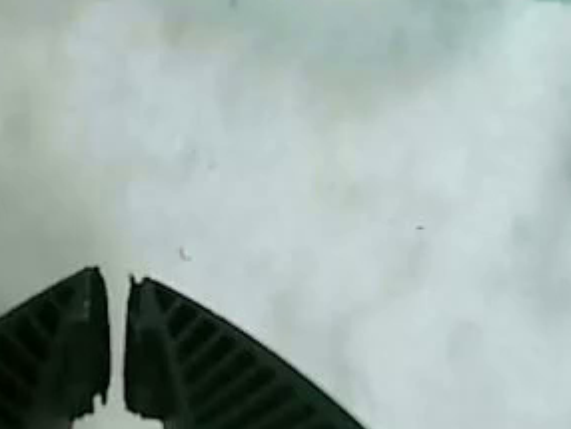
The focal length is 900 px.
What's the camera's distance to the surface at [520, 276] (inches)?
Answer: 6.3 inches
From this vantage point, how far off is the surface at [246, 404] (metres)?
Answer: 0.106 metres
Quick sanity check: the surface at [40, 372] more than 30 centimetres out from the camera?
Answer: no
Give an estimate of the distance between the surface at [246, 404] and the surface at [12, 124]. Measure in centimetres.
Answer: 6.4 centimetres
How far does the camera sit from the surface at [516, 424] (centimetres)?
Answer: 15.8 centimetres
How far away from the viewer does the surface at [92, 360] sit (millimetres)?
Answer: 122 millimetres
